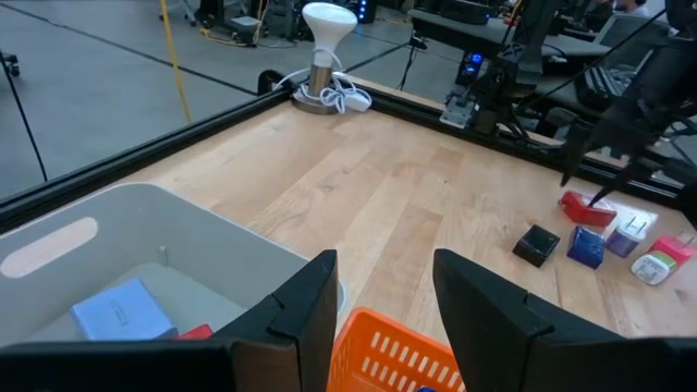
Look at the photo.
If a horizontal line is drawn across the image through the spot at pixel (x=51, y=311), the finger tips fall above it.
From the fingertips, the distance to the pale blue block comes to 216 mm.
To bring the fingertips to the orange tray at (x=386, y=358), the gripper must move 14 mm to the right, 131 mm down and 95 mm forward.
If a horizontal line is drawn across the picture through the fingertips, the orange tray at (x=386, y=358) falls below it.
